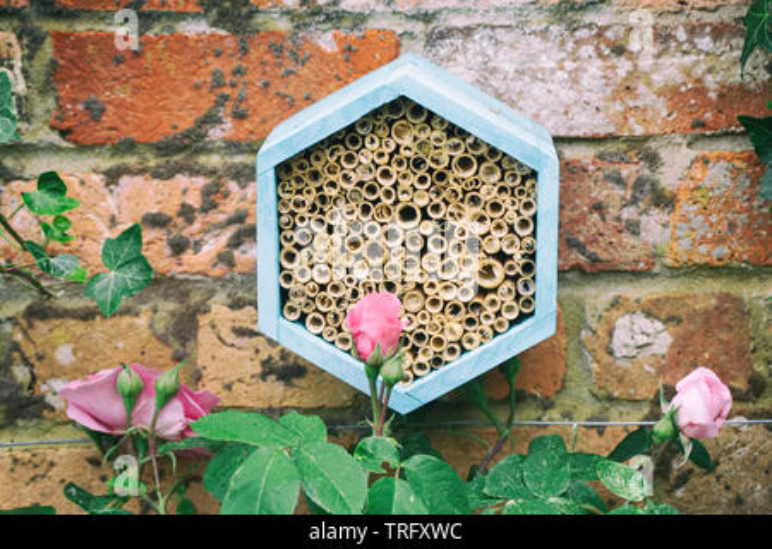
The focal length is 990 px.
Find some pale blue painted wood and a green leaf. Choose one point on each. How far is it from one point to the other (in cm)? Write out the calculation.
Pale blue painted wood: at (474, 122), depth ~ 52.4 cm
Green leaf: at (244, 429), depth ~ 48.9 cm
Gap in the image plane ~ 19.6 cm
Depth gap = 52.4 - 48.9 = 3.5 cm
Straight-line distance = sqrt(gap in the image plane**2 + depth gap**2) = sqrt(19.6**2 + 3.5**2) = 19.9 cm
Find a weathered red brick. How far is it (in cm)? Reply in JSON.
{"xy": [203, 81], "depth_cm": 61.9}
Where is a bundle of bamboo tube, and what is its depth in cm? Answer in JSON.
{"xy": [407, 232], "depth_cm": 54.3}
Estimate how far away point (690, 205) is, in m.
0.624
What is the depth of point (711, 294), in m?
0.629
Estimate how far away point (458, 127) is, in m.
0.538
